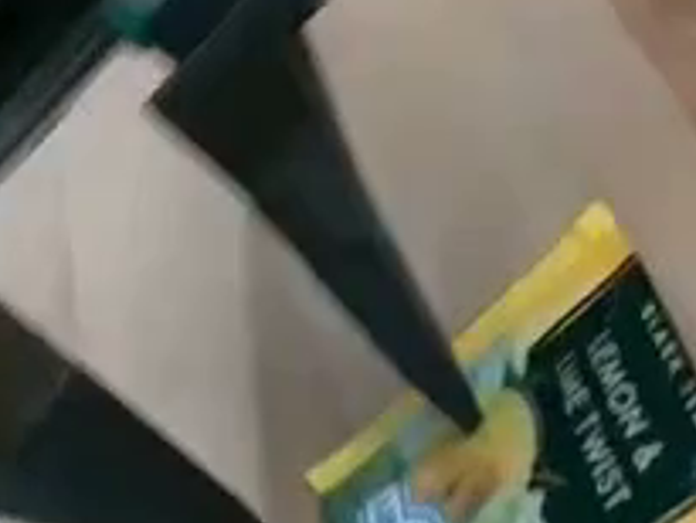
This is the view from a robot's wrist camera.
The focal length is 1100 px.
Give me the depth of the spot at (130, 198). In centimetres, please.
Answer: Around 29.1 cm.
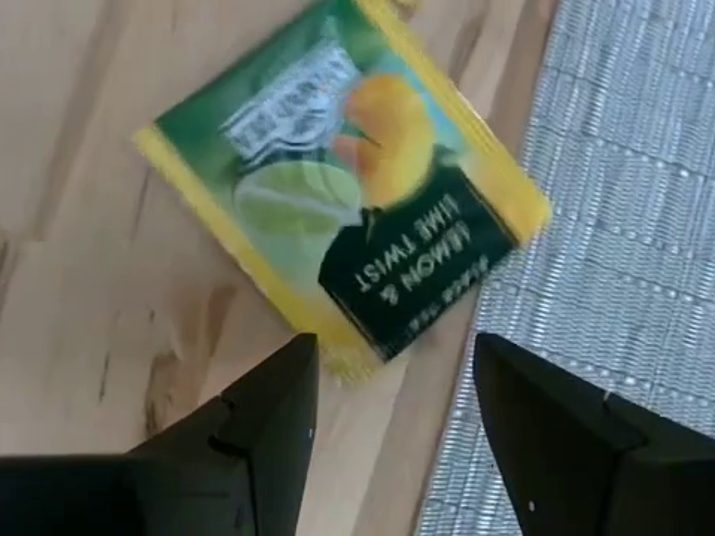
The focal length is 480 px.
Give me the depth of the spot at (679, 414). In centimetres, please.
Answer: Around 12.0 cm.
